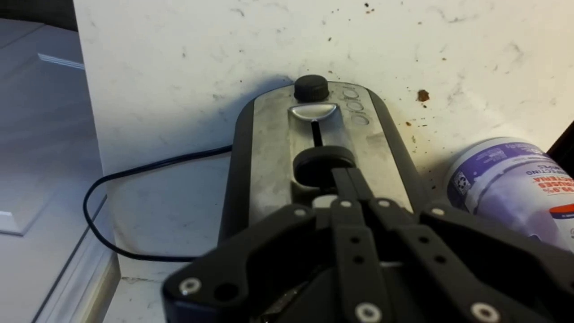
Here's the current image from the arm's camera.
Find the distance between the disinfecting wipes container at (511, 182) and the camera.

30.8 centimetres

